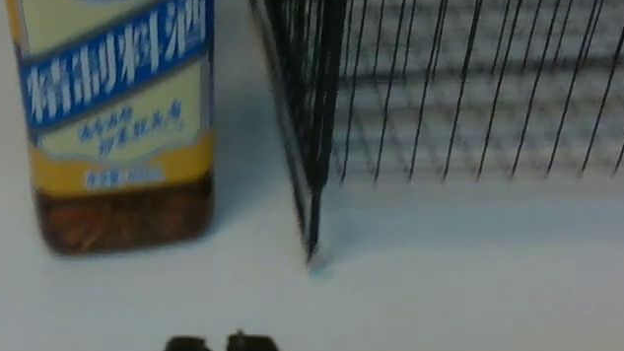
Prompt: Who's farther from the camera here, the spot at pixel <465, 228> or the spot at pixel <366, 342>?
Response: the spot at pixel <465, 228>

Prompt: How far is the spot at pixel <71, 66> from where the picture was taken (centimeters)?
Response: about 31.9 centimetres

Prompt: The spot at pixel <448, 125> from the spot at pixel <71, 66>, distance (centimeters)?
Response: about 20.8 centimetres

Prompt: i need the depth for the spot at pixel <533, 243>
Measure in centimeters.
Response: about 40.0 centimetres

